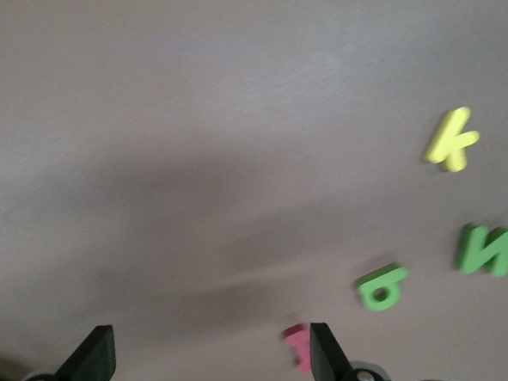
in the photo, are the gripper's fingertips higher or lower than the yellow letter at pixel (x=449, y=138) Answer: lower
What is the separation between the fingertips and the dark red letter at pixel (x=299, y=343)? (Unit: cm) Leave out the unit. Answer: 9.3
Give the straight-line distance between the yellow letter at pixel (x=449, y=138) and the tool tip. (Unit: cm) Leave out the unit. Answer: 17.6
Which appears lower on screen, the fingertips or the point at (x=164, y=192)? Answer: the fingertips
